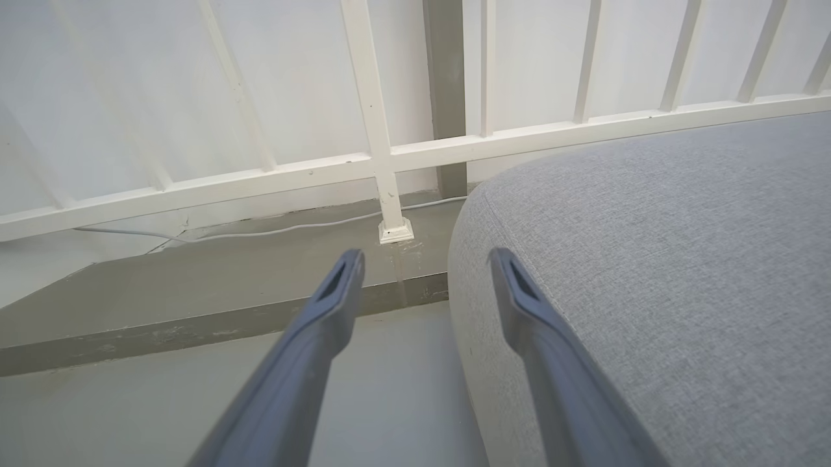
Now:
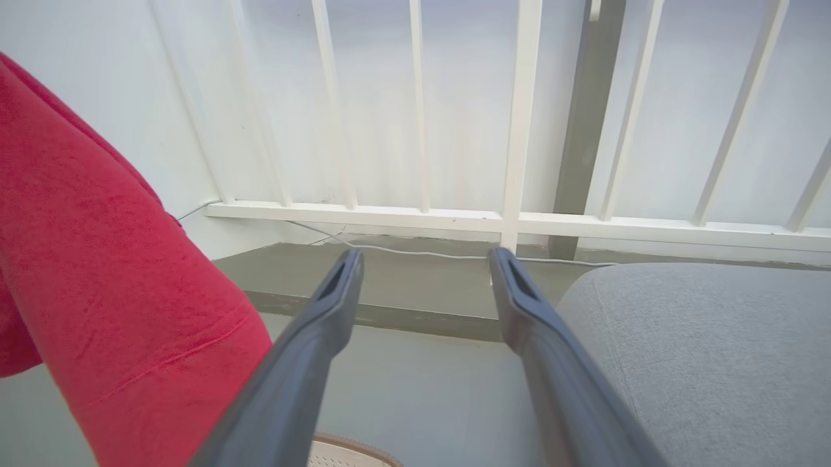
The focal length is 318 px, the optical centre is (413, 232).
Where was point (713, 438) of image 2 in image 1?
[737, 384]
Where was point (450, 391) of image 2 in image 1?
[352, 388]
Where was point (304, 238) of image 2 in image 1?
[131, 249]
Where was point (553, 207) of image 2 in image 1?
[432, 138]
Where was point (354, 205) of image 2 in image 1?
[167, 183]
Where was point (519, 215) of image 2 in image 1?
[391, 150]
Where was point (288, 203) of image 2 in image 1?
[66, 204]
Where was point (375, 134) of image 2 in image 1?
[188, 86]
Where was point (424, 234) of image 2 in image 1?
[295, 206]
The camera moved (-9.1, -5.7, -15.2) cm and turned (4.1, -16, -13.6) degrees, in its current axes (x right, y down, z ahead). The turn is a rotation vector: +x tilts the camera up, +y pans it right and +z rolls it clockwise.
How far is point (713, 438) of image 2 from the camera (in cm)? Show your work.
Match in image 1: (737, 384)
Lens distortion: too large to triangulate
Depth by eye ≈ 22.8 cm
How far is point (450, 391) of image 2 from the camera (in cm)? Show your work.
Match in image 1: (352, 388)
Lens distortion: small
With the camera's turn undone = (352, 388) rotated by (-4.1, 16, 13.6) degrees = (402, 403)
Disparity in x = 402 - 450 = -48 px
Pixels from centre = 402 - 413 = -11 px
Depth = (focal length · move right - pixels from centre · move ahead) / disparity = (318 · (-9.1) - (-11) · (-15.2)) / (-48) = (-2893.8 - 167.2) / (-48) = -3061 / (-48) = 63.8 cm
